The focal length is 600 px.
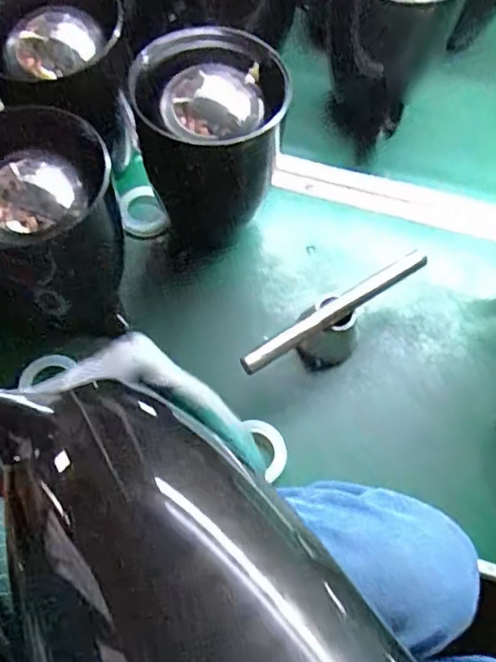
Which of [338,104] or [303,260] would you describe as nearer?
[303,260]

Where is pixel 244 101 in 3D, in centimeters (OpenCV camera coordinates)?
(-0.3, -19.1, 49.0)

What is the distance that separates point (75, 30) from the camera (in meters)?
0.506

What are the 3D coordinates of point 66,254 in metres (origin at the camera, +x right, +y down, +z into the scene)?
(-0.153, -0.065, 0.497)

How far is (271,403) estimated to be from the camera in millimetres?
572

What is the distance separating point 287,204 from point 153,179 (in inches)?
6.74

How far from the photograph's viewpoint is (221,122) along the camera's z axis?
49.2 centimetres

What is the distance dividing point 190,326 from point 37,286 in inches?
5.94

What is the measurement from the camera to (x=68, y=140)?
447 millimetres

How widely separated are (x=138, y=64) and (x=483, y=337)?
0.413 meters

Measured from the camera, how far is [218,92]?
0.483 metres

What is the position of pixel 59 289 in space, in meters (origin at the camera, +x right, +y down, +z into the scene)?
(-0.172, -0.038, 0.540)

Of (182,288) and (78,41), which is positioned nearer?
(78,41)

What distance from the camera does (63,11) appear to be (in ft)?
1.642

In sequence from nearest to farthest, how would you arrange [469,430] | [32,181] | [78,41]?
[32,181] → [78,41] → [469,430]

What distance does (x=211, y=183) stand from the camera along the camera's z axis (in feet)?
1.783

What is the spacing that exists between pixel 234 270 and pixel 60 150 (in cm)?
22.3

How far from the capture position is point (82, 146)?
1.467 feet

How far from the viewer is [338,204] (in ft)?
2.156

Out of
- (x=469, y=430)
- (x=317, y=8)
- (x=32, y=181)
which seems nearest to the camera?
(x=32, y=181)

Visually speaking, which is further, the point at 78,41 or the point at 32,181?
the point at 78,41

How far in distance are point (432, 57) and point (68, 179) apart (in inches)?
16.73
